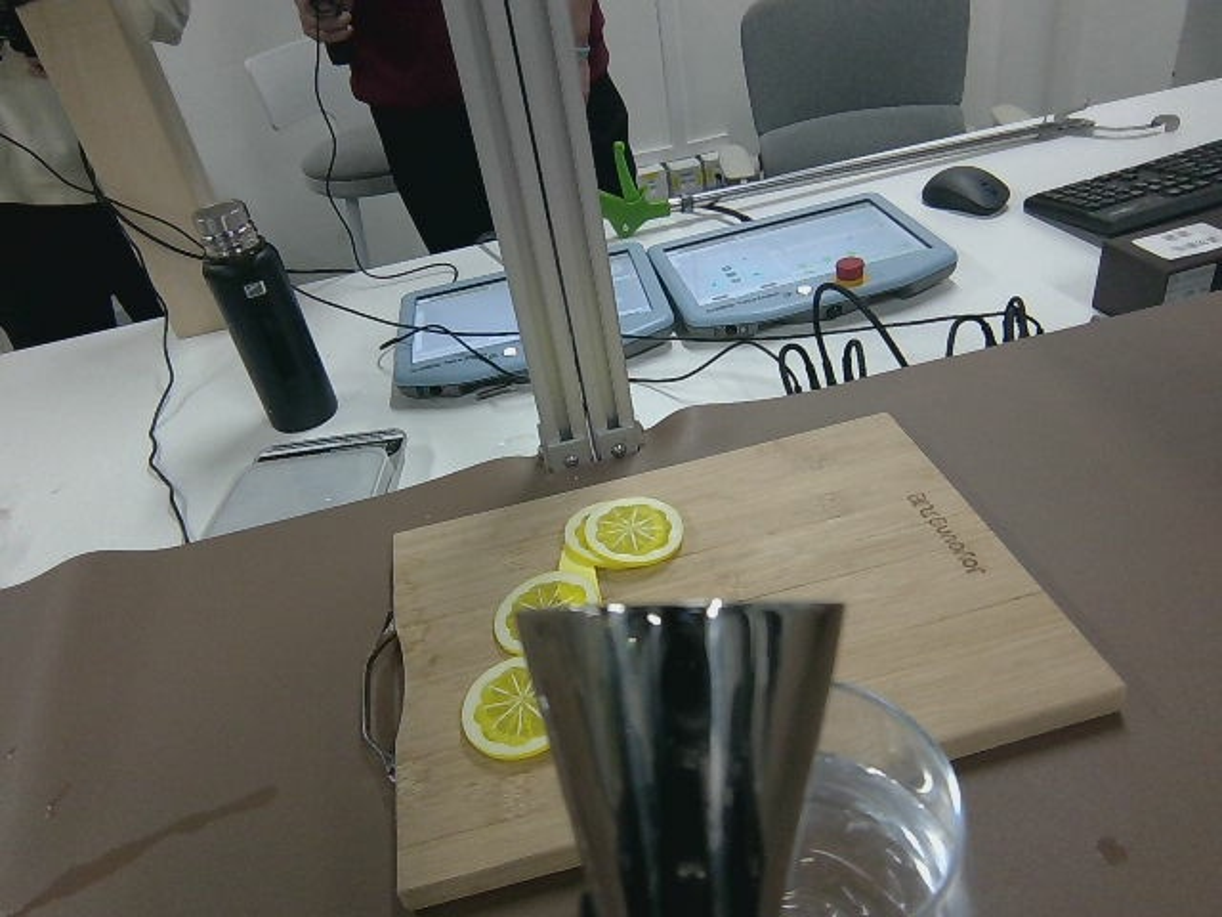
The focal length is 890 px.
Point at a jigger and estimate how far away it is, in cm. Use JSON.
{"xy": [680, 707], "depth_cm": 10.6}
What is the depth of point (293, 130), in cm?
226.0
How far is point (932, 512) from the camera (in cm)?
49.9
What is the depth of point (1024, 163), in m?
1.20
